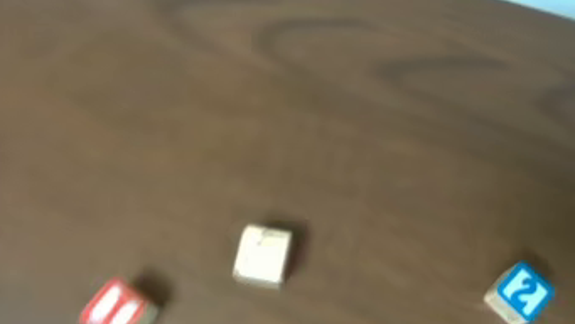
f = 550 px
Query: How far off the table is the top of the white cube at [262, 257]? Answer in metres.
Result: Its top is 0.031 m up.
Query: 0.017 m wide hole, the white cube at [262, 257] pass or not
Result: No
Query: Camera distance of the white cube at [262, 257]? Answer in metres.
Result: I'd say 0.359 m.
